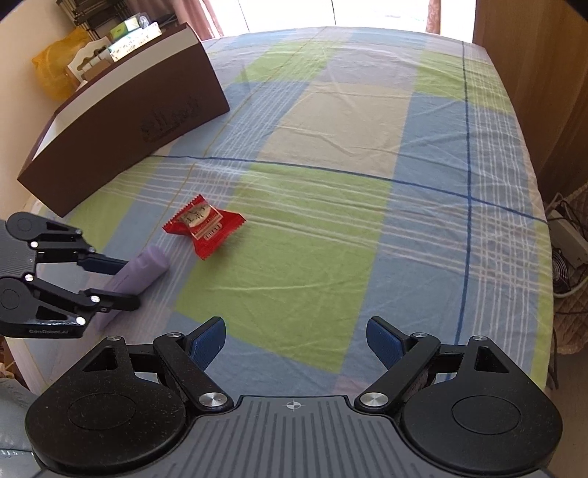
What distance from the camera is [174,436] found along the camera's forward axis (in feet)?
0.131

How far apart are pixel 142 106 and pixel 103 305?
0.870 ft

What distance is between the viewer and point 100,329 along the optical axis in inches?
9.24

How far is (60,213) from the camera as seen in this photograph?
0.344m

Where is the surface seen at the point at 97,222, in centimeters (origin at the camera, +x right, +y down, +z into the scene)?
(-27.1, -4.6, 31.3)

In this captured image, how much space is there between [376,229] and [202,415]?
0.202 meters

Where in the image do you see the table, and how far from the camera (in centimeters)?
(331, 228), 23.1 centimeters

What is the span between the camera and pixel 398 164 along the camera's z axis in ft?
0.808

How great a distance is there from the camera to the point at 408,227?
0.708 feet

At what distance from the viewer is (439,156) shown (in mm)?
241

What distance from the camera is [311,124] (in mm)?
299

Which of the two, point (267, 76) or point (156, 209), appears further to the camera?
point (267, 76)

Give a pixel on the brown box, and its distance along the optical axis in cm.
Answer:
[125, 121], 29.4 cm

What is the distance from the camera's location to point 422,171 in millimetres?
238

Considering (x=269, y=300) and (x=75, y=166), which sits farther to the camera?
(x=75, y=166)

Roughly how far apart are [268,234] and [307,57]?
0.363m

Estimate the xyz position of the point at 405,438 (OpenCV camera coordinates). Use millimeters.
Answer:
(22, 35, 41)

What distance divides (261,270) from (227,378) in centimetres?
9.1

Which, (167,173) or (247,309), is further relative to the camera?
(167,173)

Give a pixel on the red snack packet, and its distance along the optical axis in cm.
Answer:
[204,226], 23.0 cm
